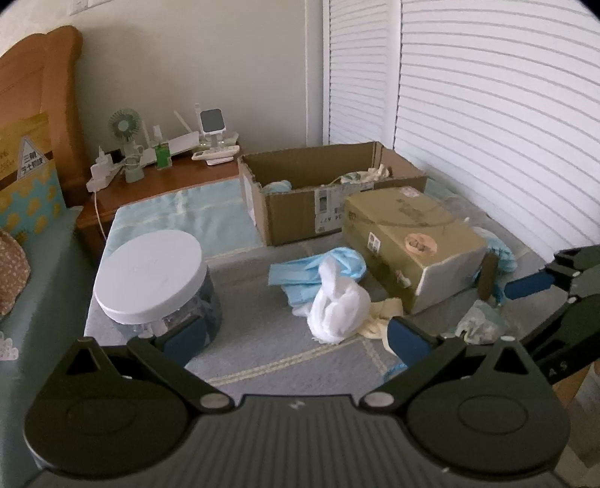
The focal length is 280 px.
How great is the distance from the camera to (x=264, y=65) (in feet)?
2.668

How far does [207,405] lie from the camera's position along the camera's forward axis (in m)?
0.057

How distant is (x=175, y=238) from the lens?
22.3 cm

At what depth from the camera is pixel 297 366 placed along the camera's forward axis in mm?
204

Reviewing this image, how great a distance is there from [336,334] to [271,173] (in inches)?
11.03

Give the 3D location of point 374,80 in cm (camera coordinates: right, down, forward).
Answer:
(20.4, -45.1, 61.9)

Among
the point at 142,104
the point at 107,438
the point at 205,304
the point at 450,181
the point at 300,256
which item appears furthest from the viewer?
the point at 142,104

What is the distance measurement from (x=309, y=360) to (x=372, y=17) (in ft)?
2.548

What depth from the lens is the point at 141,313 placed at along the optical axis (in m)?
0.163

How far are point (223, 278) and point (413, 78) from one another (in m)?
0.524

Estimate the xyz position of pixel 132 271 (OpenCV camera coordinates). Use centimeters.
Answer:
(-12.8, 1.5, 19.2)

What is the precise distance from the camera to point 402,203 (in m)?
0.276

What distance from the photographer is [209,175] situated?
656 mm

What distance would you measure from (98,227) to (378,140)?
0.746 metres

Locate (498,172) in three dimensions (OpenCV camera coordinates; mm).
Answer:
(320, -126, 349)

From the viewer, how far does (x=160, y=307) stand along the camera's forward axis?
0.552 ft

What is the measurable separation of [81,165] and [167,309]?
0.769 meters

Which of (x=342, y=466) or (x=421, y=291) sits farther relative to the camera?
(x=421, y=291)

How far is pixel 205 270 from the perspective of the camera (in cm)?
20.5

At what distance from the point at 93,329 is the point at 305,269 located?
22.7 centimetres

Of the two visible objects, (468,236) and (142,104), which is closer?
(468,236)

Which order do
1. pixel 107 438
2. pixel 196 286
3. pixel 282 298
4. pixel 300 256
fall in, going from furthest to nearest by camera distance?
1. pixel 300 256
2. pixel 282 298
3. pixel 196 286
4. pixel 107 438
